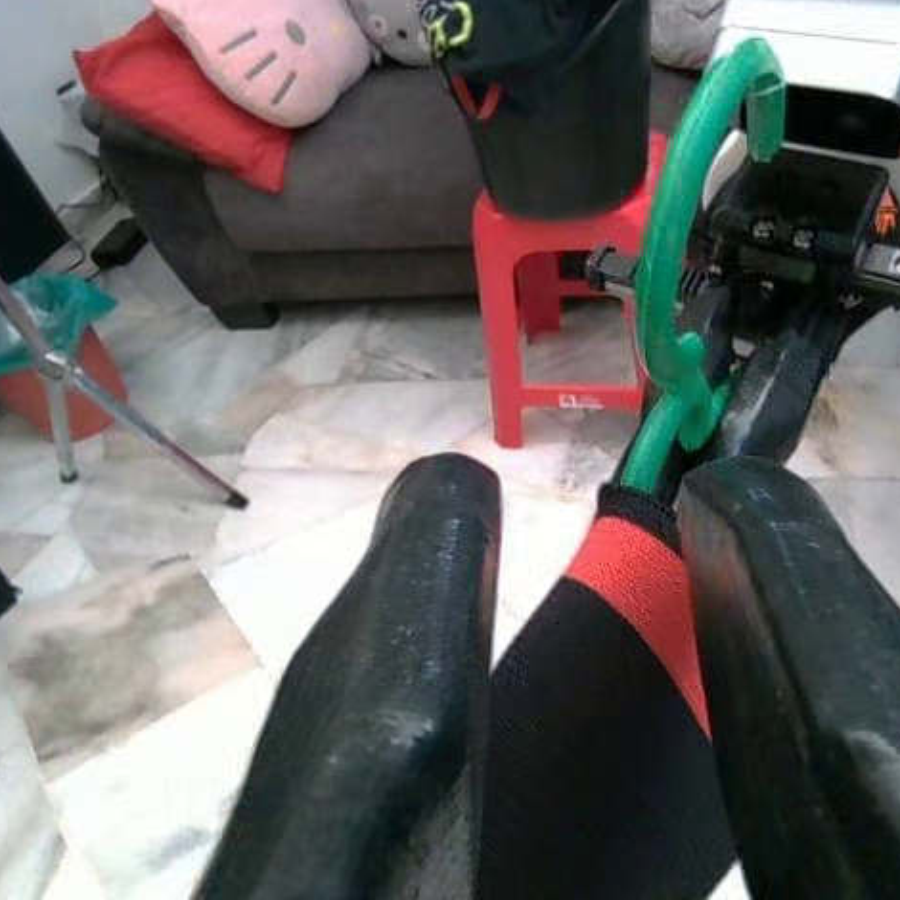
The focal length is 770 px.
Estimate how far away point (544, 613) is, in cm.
13.1
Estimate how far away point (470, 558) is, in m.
0.074
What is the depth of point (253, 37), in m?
1.304
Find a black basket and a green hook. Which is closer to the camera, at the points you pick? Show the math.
Black basket: at (560, 135), depth ≈ 96.5 cm
Green hook: at (688, 412), depth ≈ 14.9 cm
Compare the depths: 14.9 < 96.5
Closer: green hook
